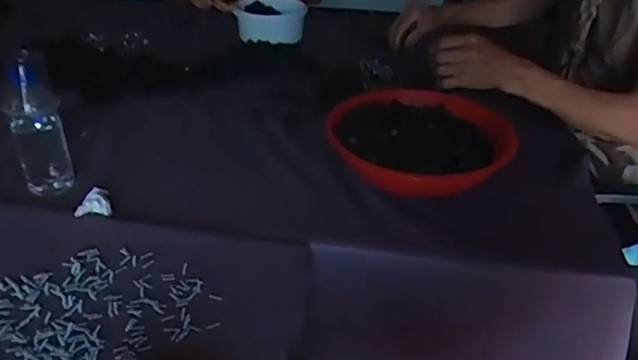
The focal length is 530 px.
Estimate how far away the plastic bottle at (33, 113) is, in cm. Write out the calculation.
Edges: (21, 50), (68, 190)
Physical size ~ 18.8 cm
Size in the image = sqrt((68 - 21)**2 + (190 - 50)**2) = 148 px
Distance from the camera = focal length * physical size / size in the image = 530 * 18.8 / 148 = 67.3 cm
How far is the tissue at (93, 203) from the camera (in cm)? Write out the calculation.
Edges: (74, 212), (112, 212)
Physical size ~ 4.7 cm
Size in the image = 112 - 74 = 38 px
Distance from the camera = focal length * physical size / size in the image = 530 * 4.7 / 38 = 65.6 cm
